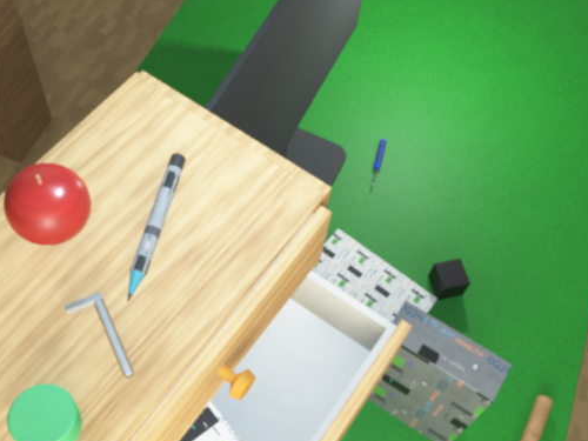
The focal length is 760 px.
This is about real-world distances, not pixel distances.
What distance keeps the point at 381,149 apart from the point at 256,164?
0.702 metres

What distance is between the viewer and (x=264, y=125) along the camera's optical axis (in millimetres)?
1036

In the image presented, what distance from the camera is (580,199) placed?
1.360m

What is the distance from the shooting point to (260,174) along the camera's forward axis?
2.254 ft

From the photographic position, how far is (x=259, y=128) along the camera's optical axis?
1.020m

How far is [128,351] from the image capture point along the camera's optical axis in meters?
0.594

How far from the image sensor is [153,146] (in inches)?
27.29

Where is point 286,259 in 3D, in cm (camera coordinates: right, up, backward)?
(-0.7, -3.3, -65.9)

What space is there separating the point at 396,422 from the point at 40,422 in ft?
2.287

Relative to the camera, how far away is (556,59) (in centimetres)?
152.9

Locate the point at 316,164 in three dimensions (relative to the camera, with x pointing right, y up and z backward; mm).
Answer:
(40, 99, -1339)

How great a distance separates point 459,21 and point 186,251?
110.0 centimetres

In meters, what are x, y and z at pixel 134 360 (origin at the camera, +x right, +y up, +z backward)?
(-0.123, -0.108, -0.591)

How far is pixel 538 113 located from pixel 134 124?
974 millimetres

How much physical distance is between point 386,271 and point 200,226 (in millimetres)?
634

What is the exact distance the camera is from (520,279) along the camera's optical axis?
4.156 ft

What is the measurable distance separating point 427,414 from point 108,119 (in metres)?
0.617

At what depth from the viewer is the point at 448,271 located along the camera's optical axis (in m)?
1.211
